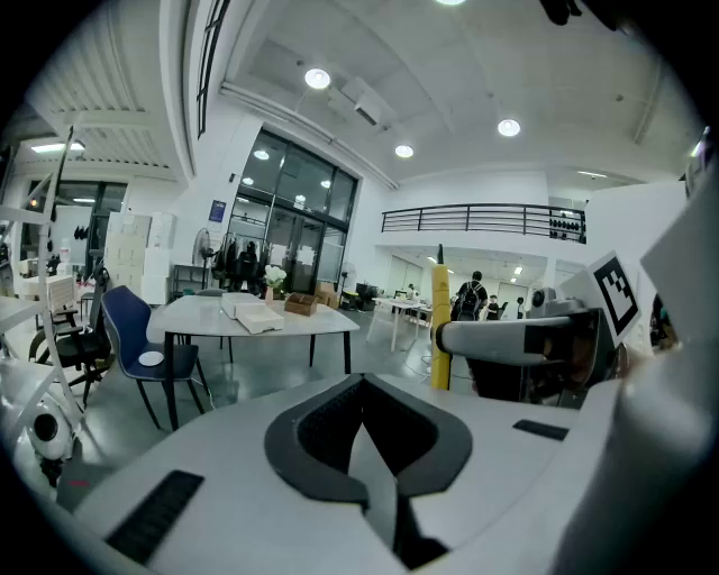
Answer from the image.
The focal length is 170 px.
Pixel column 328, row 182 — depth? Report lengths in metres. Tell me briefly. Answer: 4.88 m, roughly.
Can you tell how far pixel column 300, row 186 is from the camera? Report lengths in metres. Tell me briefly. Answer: Roughly 4.32 m.
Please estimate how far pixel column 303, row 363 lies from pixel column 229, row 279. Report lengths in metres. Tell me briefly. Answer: Best guess: 2.89 m.
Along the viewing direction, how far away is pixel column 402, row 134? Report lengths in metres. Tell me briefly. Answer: Roughly 3.81 m.
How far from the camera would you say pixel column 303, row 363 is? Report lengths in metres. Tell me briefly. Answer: Approximately 1.85 m.
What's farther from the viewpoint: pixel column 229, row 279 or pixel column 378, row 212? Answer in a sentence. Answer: The farther one is pixel column 378, row 212.
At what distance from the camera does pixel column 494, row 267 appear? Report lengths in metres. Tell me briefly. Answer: 4.73 m from the camera.
